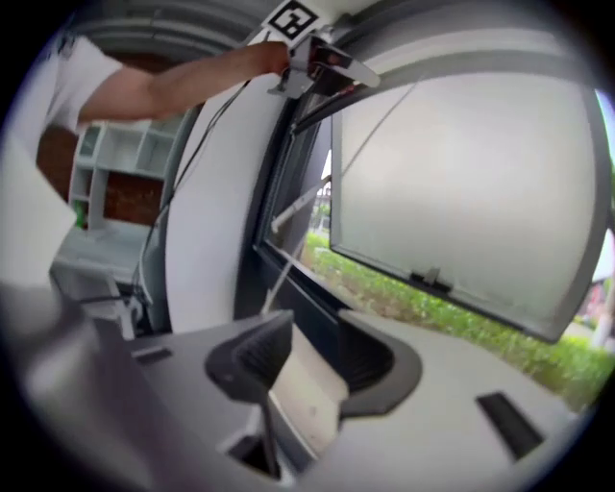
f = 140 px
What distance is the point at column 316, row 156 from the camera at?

The camera is 51.6cm from the point at column 316, row 156.

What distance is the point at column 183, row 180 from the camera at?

The camera is 31.9cm from the point at column 183, row 180.

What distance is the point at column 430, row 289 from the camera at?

The camera is 30.5cm from the point at column 430, row 289.

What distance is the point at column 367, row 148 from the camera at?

The camera is 42.1cm from the point at column 367, row 148.

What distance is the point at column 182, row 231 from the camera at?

The camera is 35.3cm from the point at column 182, row 231.

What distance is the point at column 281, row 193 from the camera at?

The camera is 44.3cm from the point at column 281, row 193.

